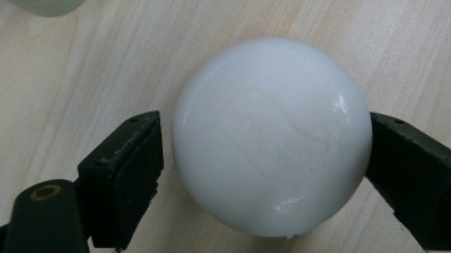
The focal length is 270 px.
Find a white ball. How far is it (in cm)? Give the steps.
Pixel: (272, 138)
Opposite edges: (202, 67), (341, 207)
Size in the image = √((341 − 202)² + (207 − 67)²) = 197 px
Actual size ≈ 5.8 cm
Distance = focal length × actual size ÷ size in the image = 270 × 5.8 ÷ 197 = 7.9 cm
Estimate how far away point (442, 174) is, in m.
0.064
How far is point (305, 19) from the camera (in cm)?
11.6
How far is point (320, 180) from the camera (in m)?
0.085
